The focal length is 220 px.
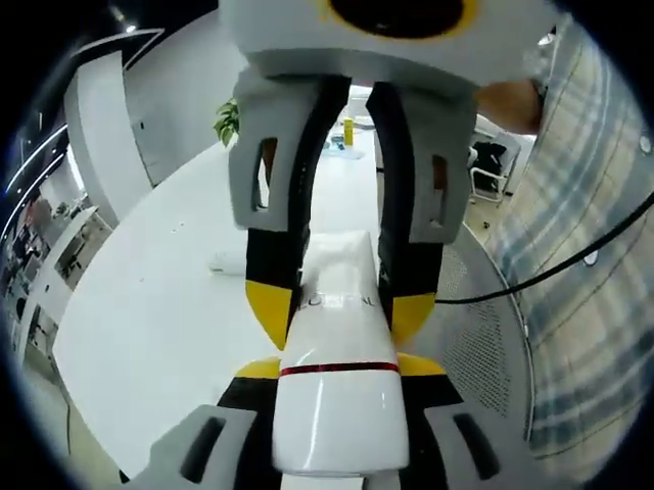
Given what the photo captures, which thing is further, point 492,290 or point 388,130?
point 492,290

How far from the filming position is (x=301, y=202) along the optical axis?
0.079 meters

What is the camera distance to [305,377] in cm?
6.4

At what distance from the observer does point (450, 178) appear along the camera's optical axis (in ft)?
0.232

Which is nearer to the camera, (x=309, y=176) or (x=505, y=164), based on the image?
(x=309, y=176)

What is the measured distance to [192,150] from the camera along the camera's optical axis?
2.204m

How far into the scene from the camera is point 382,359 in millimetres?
70

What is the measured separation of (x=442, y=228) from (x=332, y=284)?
2.14 inches

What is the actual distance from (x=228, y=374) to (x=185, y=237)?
428mm

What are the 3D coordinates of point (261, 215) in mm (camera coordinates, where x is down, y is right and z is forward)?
(-16, -29, 77)

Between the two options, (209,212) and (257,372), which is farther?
(209,212)

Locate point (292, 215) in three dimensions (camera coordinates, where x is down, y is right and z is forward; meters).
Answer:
(-0.016, -0.016, 0.078)

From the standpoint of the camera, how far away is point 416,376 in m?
0.076

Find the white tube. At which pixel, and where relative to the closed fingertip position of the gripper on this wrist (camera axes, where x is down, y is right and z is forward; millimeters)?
(337, 378), offset (-12, 3, -63)

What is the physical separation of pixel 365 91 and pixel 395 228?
7.900ft

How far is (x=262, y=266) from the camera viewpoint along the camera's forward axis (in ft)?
0.280

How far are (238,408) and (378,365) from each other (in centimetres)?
5.3

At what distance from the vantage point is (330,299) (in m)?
0.091

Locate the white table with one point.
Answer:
[153,327]
